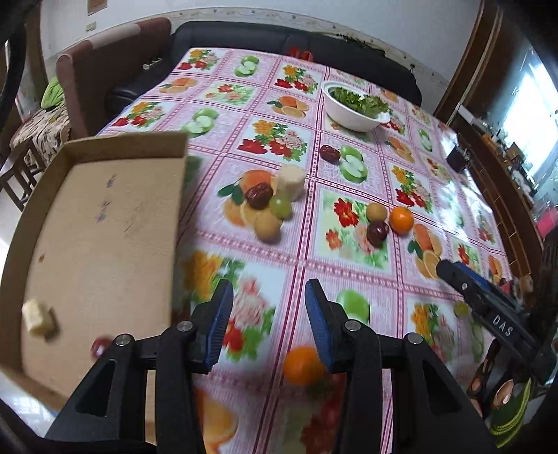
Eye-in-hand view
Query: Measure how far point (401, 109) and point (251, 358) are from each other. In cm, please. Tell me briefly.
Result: Approximately 64.4 centimetres.
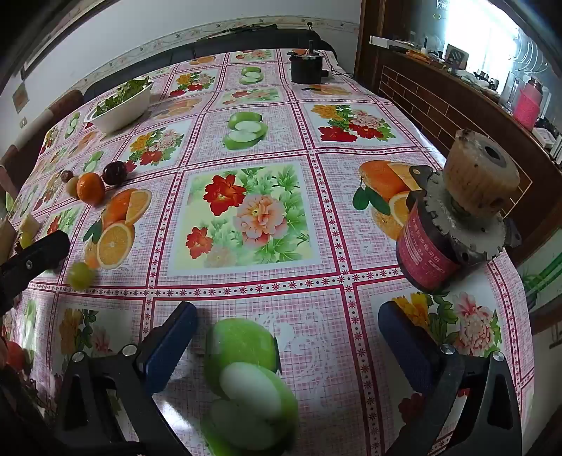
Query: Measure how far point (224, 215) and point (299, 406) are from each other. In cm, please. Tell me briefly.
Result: Approximately 13.0 centimetres.
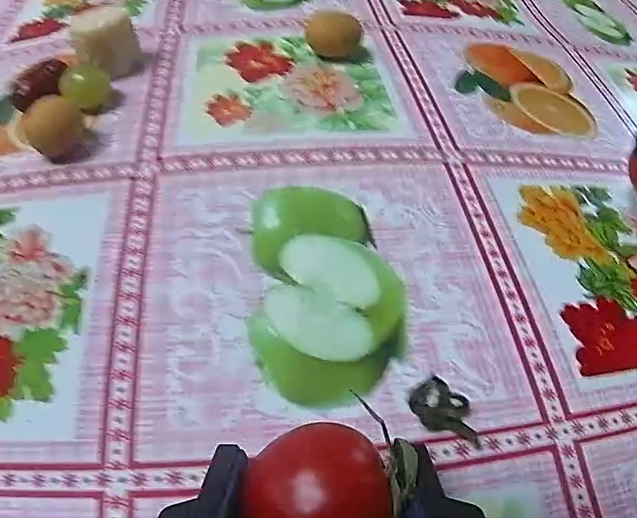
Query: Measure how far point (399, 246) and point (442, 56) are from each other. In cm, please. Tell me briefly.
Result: Approximately 14.8 centimetres.
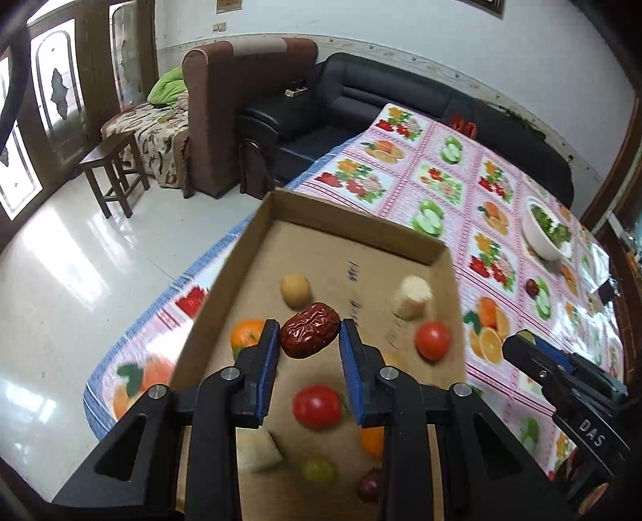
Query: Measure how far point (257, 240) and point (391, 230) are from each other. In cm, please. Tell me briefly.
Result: Approximately 13.9 centimetres.
